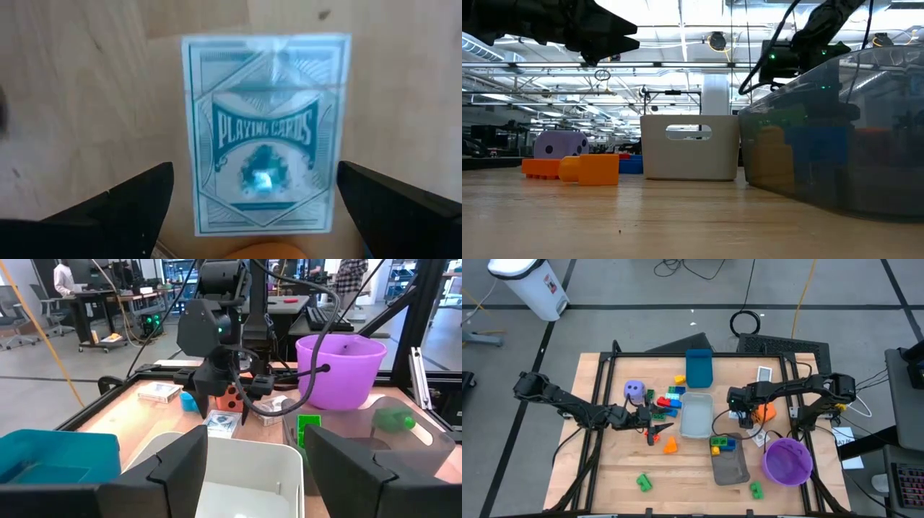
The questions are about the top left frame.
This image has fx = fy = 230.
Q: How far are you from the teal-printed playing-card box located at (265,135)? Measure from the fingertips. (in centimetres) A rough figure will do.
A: The fingertips are 2 cm from the teal-printed playing-card box located at (265,135).
